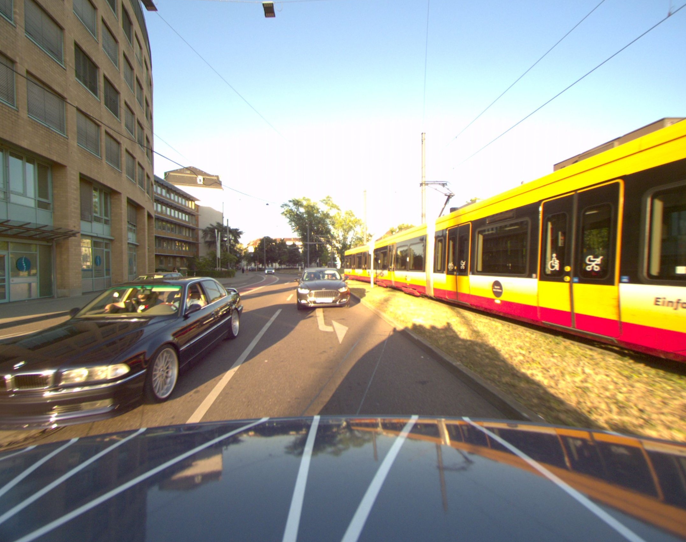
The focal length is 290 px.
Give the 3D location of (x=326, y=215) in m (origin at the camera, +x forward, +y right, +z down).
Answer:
(74.86, -4.66, -14.38)

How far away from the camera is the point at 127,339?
326cm

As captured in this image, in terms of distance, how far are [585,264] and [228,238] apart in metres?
59.2

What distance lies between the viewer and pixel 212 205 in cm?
6572

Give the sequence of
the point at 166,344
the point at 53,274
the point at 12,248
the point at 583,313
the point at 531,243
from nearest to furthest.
1. the point at 166,344
2. the point at 583,313
3. the point at 531,243
4. the point at 12,248
5. the point at 53,274

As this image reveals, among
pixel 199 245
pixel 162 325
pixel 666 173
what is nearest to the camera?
pixel 162 325

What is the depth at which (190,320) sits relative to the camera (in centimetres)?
399

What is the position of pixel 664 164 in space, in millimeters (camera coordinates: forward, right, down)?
(4076, 4043, -1344)

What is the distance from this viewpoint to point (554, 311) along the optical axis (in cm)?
571

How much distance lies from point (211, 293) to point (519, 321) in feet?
21.5

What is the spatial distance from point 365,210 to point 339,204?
42.0m

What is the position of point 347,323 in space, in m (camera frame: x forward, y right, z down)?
(8.12, 0.07, 1.46)

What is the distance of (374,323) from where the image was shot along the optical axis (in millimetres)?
8149

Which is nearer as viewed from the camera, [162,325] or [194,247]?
[162,325]

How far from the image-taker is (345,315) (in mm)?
9551

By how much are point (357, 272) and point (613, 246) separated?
22703 mm

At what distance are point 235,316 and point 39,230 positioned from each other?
12.3 m

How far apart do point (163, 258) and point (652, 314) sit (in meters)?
57.0

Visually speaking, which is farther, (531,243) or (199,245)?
(199,245)

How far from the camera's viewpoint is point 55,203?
13.5m

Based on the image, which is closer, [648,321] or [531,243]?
[648,321]

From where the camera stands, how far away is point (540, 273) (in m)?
6.09

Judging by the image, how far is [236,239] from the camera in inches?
2419
